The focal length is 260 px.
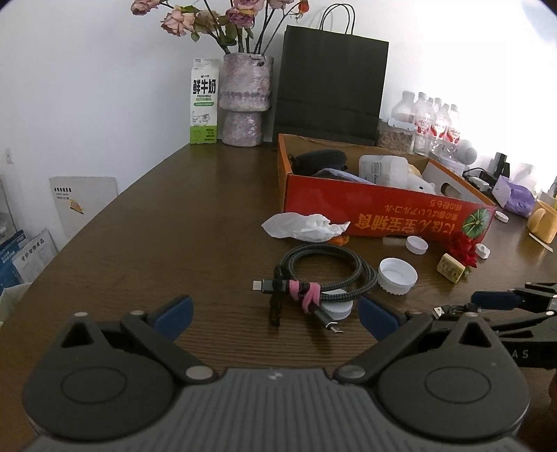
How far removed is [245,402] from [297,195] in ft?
0.80

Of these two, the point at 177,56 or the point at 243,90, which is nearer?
the point at 243,90

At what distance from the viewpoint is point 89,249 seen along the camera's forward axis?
244 mm

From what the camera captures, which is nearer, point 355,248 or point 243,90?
point 355,248

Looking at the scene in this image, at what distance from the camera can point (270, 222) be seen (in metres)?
0.29

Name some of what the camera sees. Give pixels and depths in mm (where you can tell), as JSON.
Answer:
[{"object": "milk carton", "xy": [204, 101], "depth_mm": 585}, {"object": "yellow cup", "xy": [543, 223]}, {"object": "coiled braided cable", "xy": [327, 275]}, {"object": "black paper bag", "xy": [331, 83], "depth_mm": 537}]

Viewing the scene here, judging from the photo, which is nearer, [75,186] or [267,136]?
[267,136]

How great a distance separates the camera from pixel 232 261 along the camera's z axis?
257mm

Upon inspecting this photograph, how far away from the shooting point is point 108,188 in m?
0.84

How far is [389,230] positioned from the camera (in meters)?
0.30

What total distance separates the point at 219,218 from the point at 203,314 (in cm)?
15.4

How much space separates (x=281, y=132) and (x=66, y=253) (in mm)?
531

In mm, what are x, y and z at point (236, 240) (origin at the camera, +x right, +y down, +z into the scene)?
(-44, 9, 287)

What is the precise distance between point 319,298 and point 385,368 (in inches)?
5.47

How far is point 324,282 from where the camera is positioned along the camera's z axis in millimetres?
239

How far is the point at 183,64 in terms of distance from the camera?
61.3 cm

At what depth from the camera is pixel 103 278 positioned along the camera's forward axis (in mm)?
212

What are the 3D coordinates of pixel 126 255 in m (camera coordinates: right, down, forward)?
(-0.161, 0.024, 0.245)
